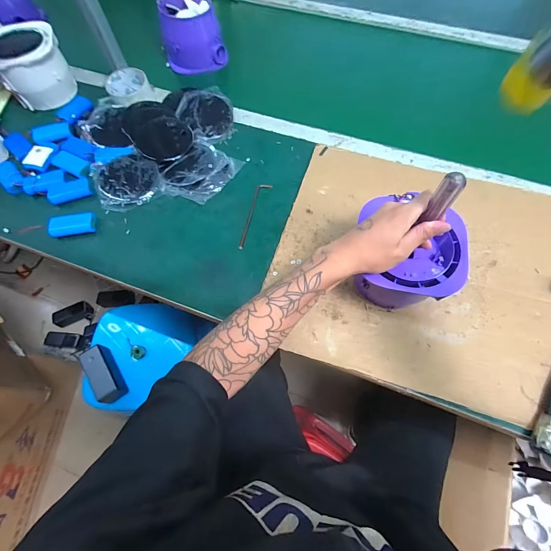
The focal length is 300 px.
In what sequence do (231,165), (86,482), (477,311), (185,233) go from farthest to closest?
(231,165) → (185,233) → (477,311) → (86,482)

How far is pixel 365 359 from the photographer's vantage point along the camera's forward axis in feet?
1.339

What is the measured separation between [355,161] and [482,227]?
25.1cm

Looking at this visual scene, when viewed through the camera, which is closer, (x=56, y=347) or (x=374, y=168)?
(x=374, y=168)

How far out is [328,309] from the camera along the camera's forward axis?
17.45 inches

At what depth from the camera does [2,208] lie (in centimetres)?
57.9

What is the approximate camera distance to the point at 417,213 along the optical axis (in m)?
0.308

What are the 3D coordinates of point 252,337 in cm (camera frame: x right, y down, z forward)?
(-2.4, 6.8, 32.3)

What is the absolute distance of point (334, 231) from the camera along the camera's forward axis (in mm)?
505

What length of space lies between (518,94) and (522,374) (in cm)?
36.7

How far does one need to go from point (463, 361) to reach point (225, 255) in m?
0.391

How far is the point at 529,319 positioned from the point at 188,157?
0.634 meters

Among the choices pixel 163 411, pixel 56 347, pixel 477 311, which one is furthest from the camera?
pixel 56 347

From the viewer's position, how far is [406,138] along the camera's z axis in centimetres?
90.6

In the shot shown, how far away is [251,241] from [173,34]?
1.837 ft

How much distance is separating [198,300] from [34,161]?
46.0 centimetres

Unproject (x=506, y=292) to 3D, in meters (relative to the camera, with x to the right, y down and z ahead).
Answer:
(0.356, 0.026, 0.440)

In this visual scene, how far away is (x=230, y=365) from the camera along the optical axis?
32.1cm

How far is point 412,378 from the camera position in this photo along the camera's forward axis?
15.50 inches

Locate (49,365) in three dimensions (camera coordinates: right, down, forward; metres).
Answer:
(-0.856, 0.343, 1.171)

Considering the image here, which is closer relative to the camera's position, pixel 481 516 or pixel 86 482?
pixel 86 482

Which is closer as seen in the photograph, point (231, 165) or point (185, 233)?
point (185, 233)

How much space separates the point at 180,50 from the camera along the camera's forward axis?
0.723m
